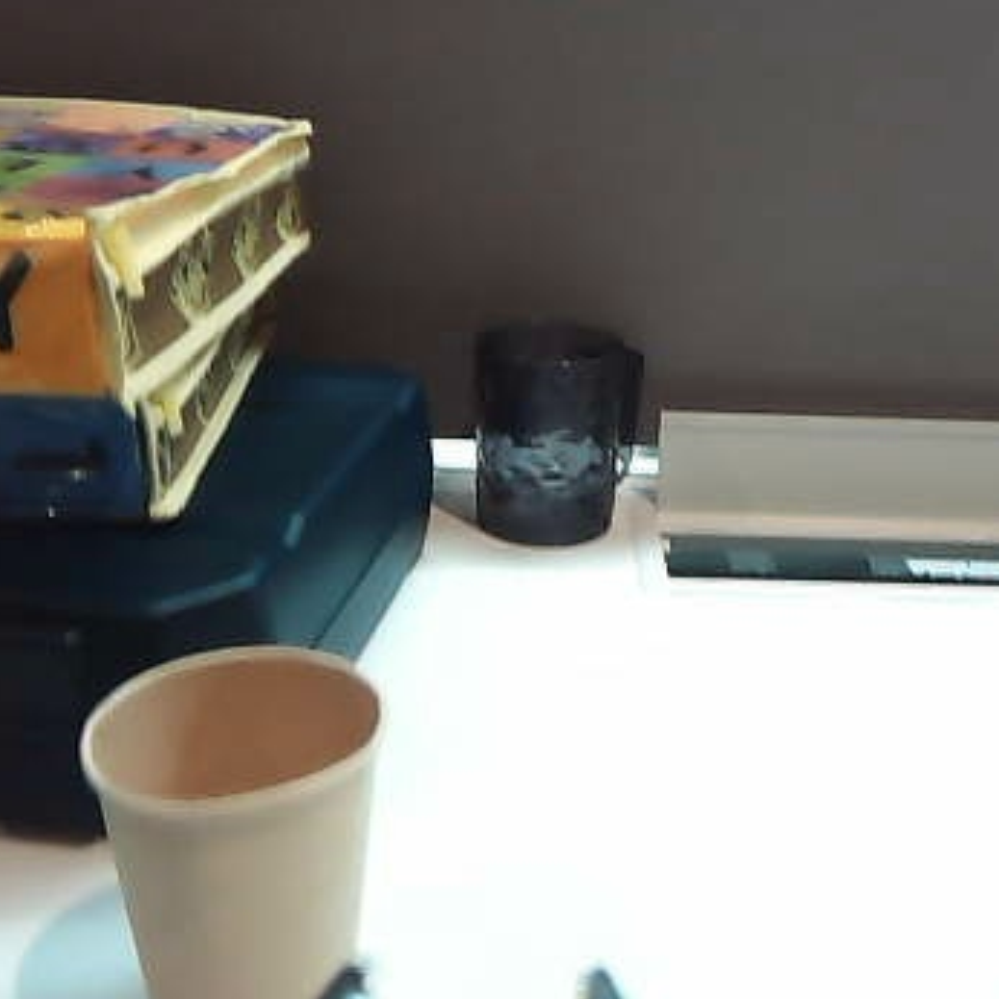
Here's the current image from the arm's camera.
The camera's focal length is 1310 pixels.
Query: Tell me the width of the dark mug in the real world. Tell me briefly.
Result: Just about 0.085 metres.
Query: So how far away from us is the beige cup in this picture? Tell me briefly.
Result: Somewhere near 0.374 metres.
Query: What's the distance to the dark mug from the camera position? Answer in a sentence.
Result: The depth is 0.644 metres.
